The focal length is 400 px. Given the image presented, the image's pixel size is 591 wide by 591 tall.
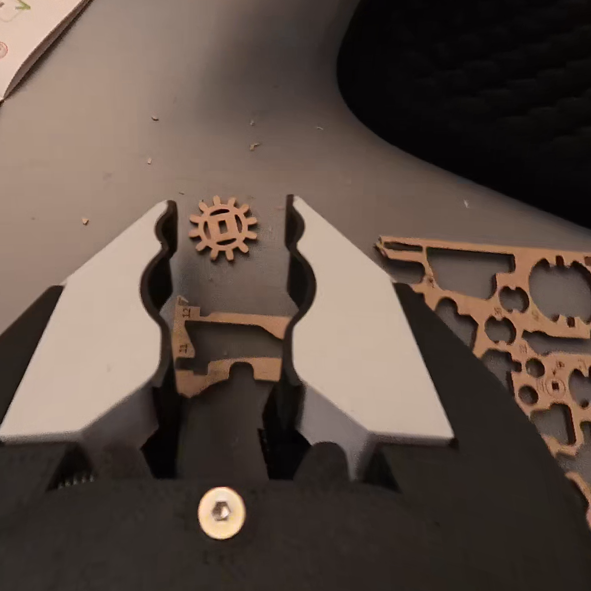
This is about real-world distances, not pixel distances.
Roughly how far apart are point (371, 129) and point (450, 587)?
0.580 ft

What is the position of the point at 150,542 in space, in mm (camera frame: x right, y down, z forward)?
(-18, 29, 50)

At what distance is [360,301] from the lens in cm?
9.2

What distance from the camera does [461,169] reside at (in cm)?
18.8

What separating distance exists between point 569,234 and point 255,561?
0.202 metres

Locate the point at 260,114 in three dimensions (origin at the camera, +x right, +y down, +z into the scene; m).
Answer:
(-0.018, -0.088, 0.179)

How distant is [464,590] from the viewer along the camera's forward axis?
0.173 feet

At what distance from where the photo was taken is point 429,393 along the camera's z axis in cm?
7.7

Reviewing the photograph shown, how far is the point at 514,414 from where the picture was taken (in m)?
0.076

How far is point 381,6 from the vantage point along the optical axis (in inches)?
7.23

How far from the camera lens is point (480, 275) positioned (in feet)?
0.610

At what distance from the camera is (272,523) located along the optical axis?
0.054 meters

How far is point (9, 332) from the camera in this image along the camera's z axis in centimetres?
7.4

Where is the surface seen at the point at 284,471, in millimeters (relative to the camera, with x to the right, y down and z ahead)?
(-7, 62, 156)
